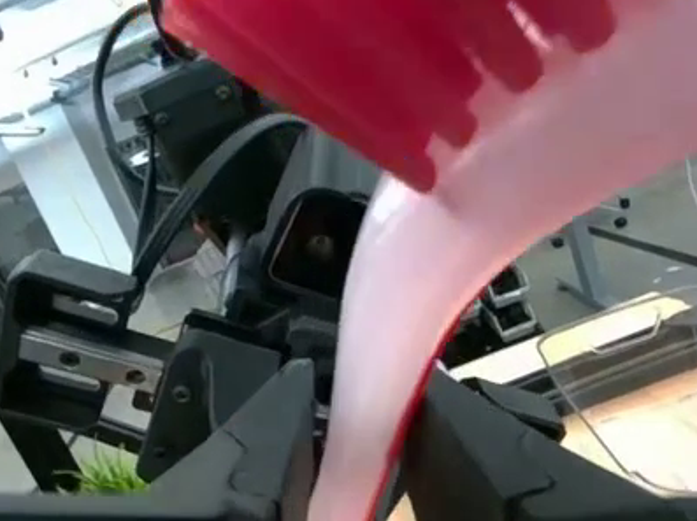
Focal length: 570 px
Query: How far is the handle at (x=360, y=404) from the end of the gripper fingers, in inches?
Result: ~0.9 in
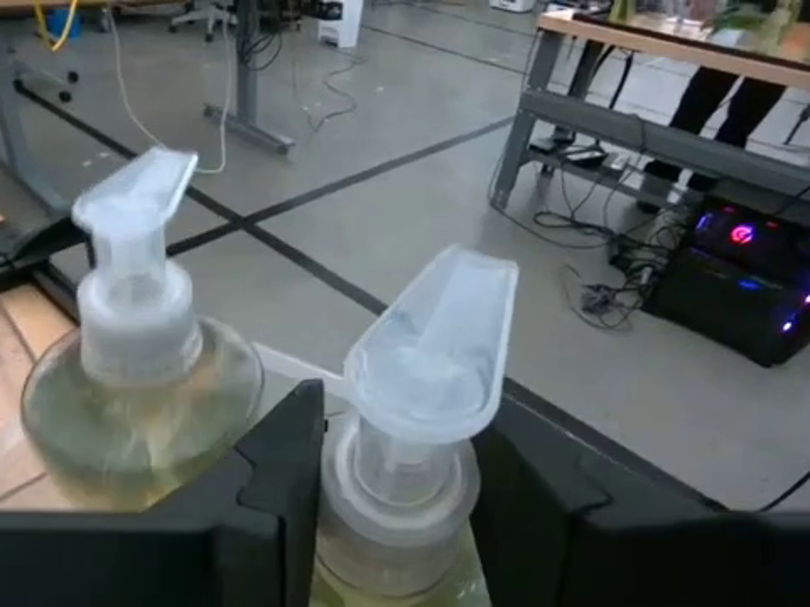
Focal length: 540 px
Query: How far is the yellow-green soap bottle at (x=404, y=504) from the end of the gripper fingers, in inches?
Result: ~1.2 in
